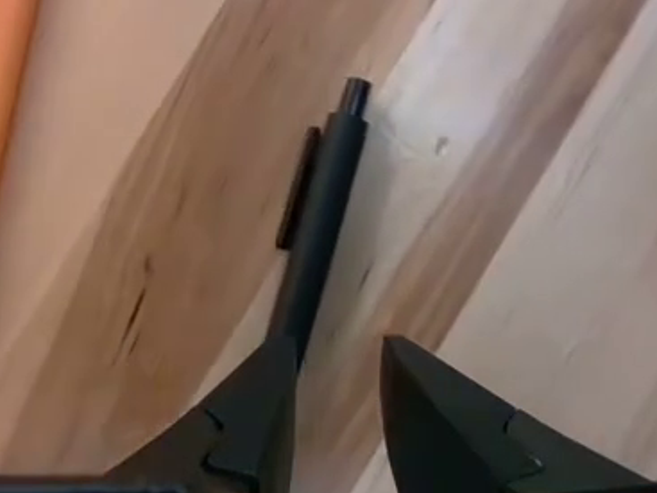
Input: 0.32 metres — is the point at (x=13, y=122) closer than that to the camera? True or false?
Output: True
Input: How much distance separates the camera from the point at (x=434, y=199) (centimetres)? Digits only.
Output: 14.6
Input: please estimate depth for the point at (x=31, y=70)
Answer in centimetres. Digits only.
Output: 14.1
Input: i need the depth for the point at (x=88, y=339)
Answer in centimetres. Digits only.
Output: 14.0
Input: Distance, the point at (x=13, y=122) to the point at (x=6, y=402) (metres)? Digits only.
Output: 0.070
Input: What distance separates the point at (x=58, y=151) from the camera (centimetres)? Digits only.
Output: 14.0
